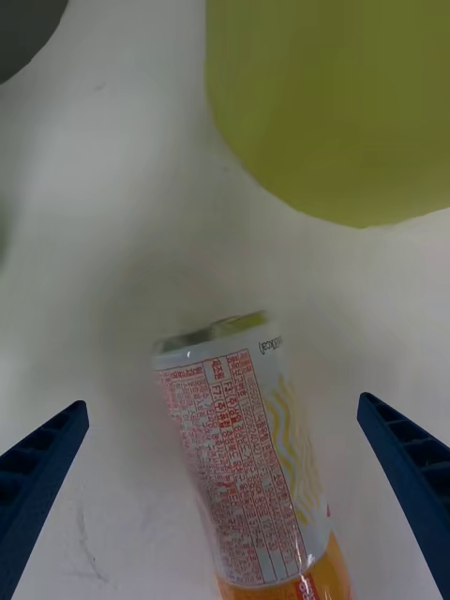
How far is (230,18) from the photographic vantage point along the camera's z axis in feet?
0.537

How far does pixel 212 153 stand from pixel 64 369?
0.124m

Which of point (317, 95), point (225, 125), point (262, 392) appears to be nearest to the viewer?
point (262, 392)

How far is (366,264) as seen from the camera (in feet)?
0.618

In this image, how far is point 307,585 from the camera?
12.2 centimetres

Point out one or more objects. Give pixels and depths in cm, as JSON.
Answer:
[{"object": "can", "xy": [248, 458], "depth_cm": 12.1}]

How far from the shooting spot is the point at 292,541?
122mm

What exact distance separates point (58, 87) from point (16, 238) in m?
0.075

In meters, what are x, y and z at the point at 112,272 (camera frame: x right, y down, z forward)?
(-0.052, -0.013, 0.171)

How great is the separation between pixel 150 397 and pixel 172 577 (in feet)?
0.270

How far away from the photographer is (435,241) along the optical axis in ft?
0.638

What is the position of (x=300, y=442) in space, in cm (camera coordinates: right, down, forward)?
(2.8, 5.2, 13.3)

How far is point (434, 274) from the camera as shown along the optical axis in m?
0.193

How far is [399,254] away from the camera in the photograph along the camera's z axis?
0.627 feet

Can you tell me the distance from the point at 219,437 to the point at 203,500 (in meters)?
0.027

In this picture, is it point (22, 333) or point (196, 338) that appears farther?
point (22, 333)

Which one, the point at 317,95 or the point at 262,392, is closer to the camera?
the point at 262,392

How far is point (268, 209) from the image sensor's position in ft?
0.601
